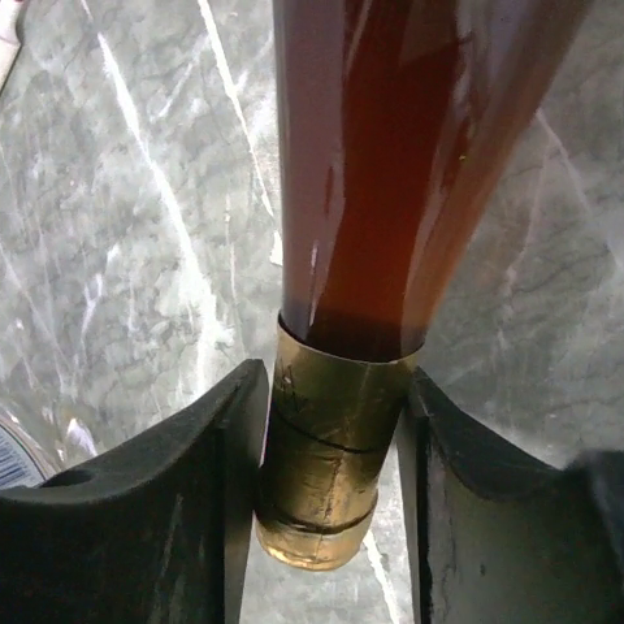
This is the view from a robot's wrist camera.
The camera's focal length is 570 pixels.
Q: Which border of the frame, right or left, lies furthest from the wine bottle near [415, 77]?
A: left
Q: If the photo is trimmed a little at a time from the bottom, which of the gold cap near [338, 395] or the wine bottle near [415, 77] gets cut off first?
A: the gold cap
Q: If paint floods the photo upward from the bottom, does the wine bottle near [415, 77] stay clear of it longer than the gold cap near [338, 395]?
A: yes
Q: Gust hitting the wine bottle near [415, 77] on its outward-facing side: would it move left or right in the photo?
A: left
